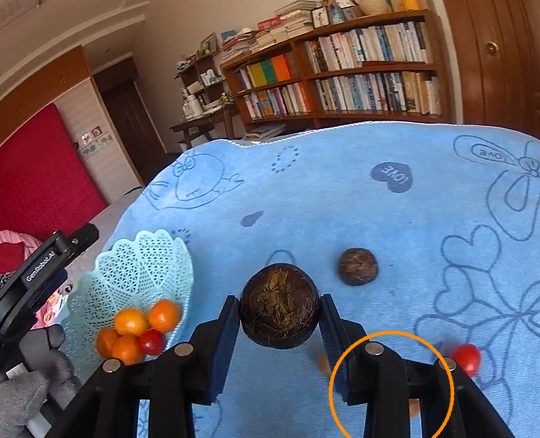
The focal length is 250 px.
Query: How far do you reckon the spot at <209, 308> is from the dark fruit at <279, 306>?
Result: 17.8 cm.
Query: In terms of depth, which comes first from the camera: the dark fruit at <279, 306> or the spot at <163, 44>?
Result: The dark fruit at <279, 306>.
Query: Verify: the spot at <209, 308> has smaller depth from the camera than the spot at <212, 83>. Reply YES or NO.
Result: YES.
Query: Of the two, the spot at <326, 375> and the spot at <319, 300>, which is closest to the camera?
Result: The spot at <319, 300>.
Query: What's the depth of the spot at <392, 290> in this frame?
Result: 20.1 cm.
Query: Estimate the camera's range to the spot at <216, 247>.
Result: 33.7 cm.
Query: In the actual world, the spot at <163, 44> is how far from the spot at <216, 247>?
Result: 383.1 cm.
